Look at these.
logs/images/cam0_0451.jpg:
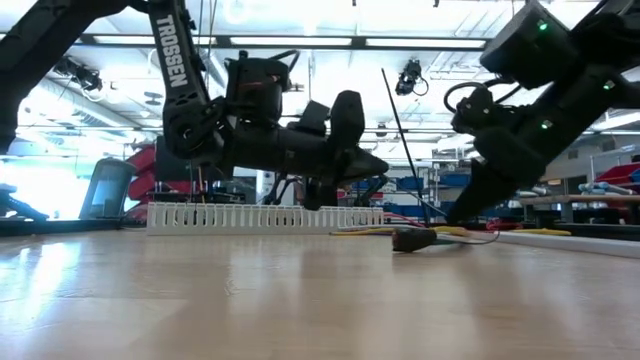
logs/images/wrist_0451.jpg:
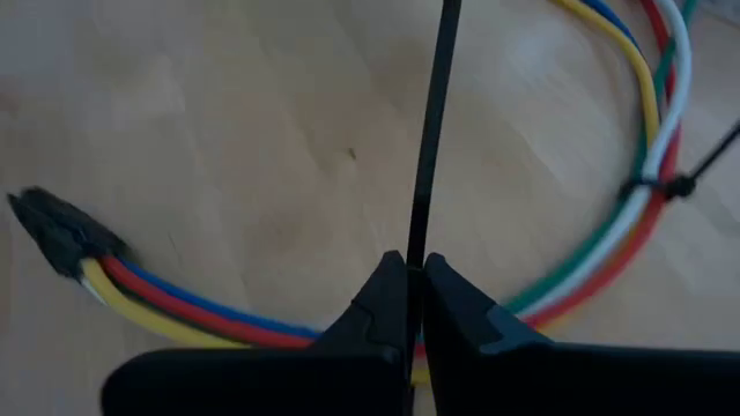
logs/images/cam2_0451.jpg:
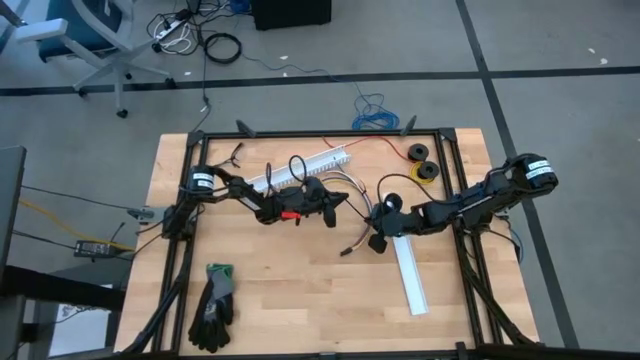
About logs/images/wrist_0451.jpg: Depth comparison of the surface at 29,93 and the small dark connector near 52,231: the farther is the surface at 29,93.
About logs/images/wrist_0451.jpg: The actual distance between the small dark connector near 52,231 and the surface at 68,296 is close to 2.5 cm.
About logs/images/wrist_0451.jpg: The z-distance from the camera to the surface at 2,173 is 15.5 cm.
